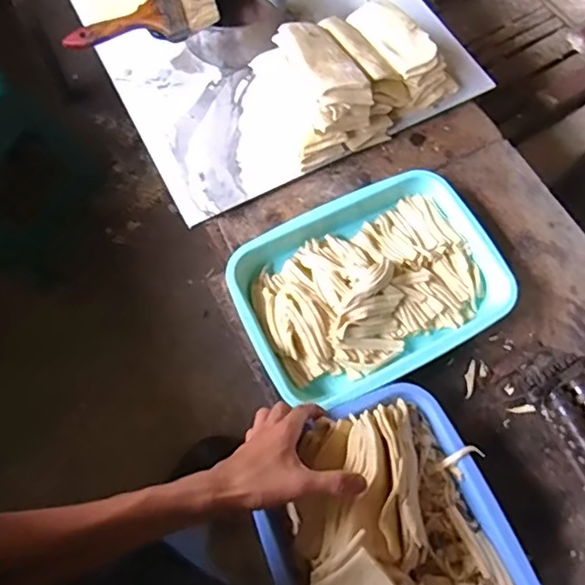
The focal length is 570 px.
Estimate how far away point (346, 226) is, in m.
0.67
